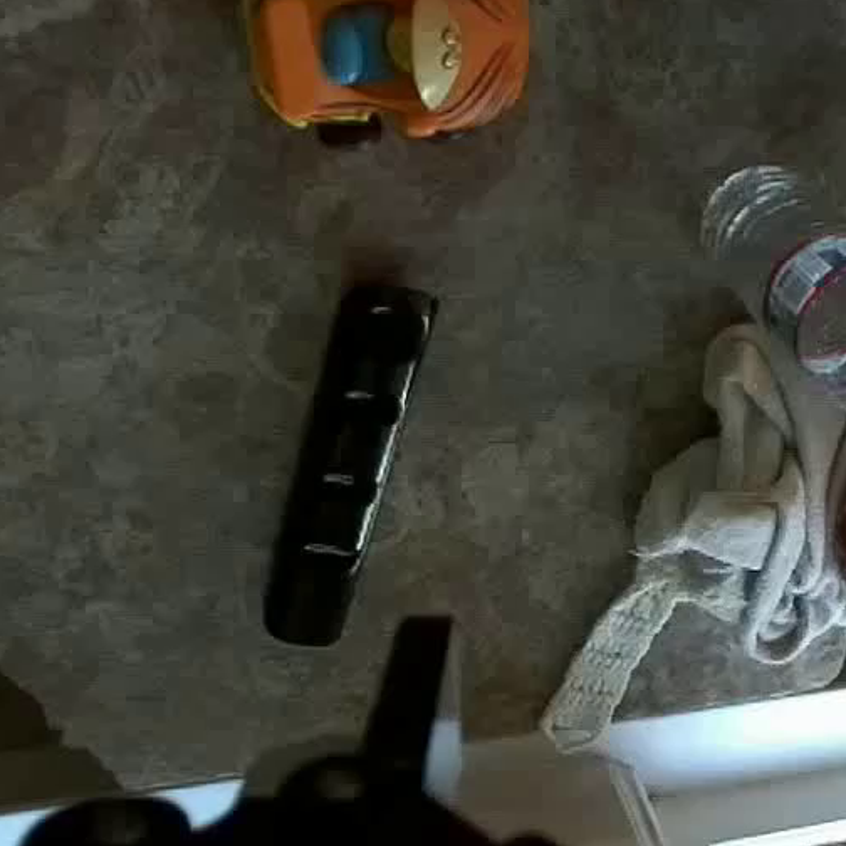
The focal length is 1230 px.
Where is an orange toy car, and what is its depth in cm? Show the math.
Location: (388, 29)
Endpoints: (247, 30), (526, 10)
Apparent size = √((526 - 247)² + (30 - 10)²) = 280 px
Physical size ≈ 11.3 cm
Distance from the camera = focal length × physical size / apparent size = 1230 × 11.3 / 280 = 49.6 cm
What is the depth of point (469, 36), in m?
0.499
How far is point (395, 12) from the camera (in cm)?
48.9
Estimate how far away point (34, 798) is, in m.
0.851
